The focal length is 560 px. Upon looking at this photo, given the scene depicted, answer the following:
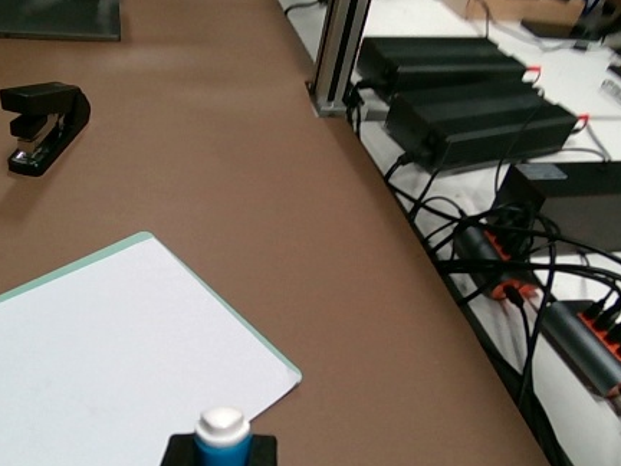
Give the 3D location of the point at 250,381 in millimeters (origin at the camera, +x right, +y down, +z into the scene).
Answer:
(-48, 118, 432)

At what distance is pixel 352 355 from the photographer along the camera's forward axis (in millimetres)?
475

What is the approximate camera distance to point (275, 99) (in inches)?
31.43

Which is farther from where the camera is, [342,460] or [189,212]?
[189,212]

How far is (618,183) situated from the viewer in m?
0.641

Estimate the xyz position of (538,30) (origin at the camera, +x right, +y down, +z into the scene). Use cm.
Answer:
(47.4, -42.1, 123.6)

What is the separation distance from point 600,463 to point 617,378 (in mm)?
80

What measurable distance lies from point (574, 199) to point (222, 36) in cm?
61.2

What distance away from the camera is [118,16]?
899mm

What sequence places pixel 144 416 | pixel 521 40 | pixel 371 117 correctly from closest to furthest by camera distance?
pixel 144 416, pixel 371 117, pixel 521 40

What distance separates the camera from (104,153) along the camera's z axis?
0.629m

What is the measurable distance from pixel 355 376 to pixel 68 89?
0.441 metres

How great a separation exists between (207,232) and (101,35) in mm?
462

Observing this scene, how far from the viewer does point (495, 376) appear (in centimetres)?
48.8

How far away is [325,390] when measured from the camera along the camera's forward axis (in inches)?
17.38

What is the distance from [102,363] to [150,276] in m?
0.101

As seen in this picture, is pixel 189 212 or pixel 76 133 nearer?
pixel 189 212

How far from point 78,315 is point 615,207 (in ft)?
1.854

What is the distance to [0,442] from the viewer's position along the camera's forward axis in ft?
1.153

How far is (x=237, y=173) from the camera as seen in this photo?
0.646 metres

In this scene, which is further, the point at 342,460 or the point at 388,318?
the point at 388,318

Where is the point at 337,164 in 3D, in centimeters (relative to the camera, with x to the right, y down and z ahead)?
(3.1, -8.3, 69.9)

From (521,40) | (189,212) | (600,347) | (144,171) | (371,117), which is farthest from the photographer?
(521,40)
